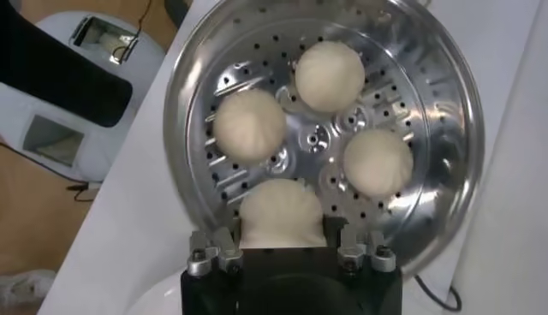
how about the perforated tray near x=318, y=138, is it farther than 0.55 m from the camera
(Y/N)
Answer: N
I want to know how far the held bun near x=282, y=214 is from the camera.
Answer: 0.225 m
Find which of the surface at x=306, y=110 and the surface at x=491, y=194 lies farther from the camera.
Answer: the surface at x=491, y=194
Can you tell how far the surface at x=9, y=155 is from the camera?
Answer: 1.102 m
Say the depth of the surface at x=130, y=276.
Answer: 0.425 m
Tell me which of the surface at x=350, y=187 and the surface at x=130, y=183 is more distant from the lens.
Answer: the surface at x=130, y=183
Quick one: depth of the surface at x=402, y=174?
Answer: 0.283 m
